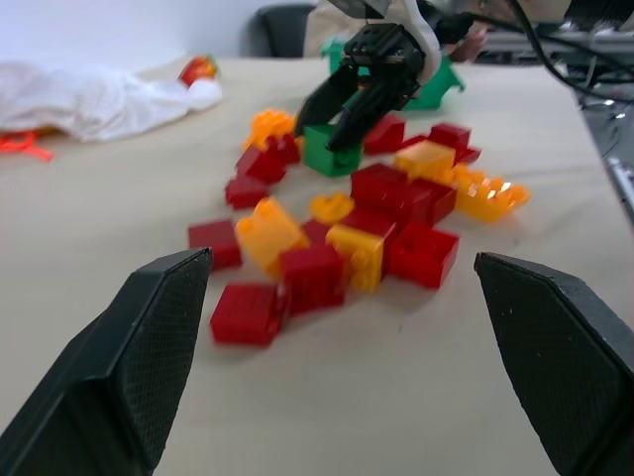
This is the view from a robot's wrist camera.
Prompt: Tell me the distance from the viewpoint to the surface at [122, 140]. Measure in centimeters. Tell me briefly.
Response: In this image, the depth of the surface at [122, 140] is roughly 46.2 centimeters.

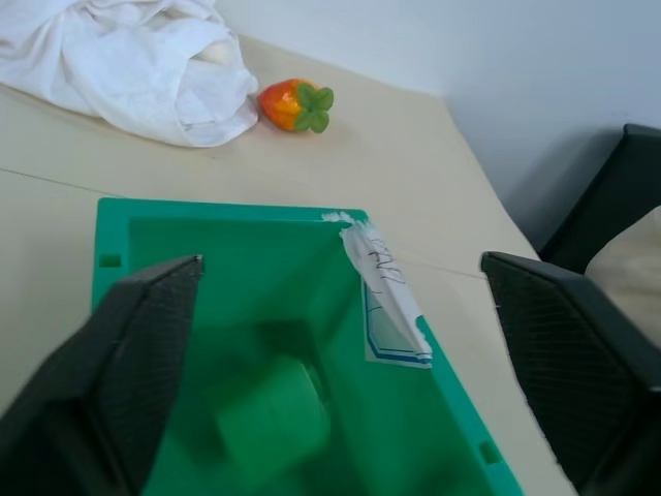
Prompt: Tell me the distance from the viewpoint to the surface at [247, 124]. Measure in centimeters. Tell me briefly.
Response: In this image, the depth of the surface at [247, 124] is roughly 40.6 centimeters.

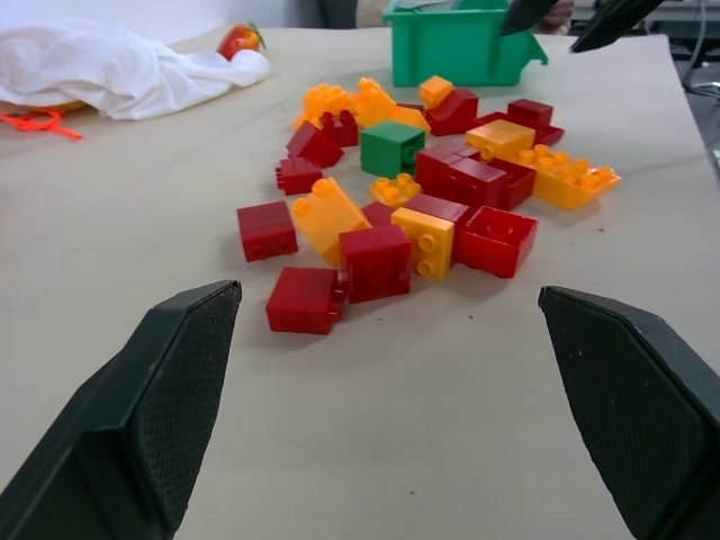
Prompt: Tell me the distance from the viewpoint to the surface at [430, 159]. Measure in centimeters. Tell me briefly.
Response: In this image, the depth of the surface at [430, 159] is roughly 27.9 centimeters.

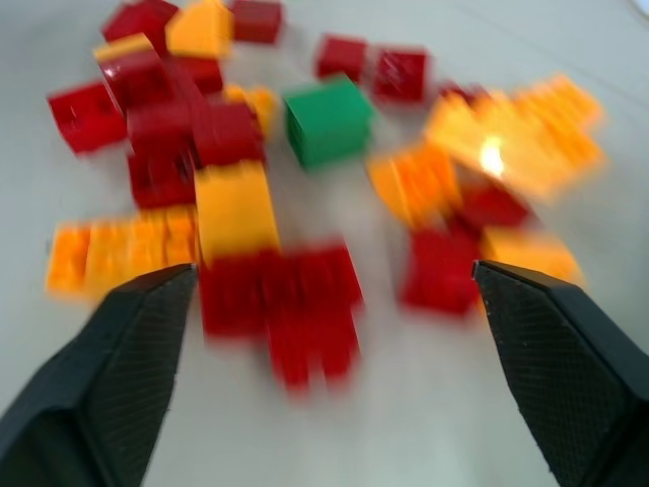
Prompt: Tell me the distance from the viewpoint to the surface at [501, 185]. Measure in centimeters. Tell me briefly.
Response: In this image, the depth of the surface at [501, 185] is roughly 19.1 centimeters.

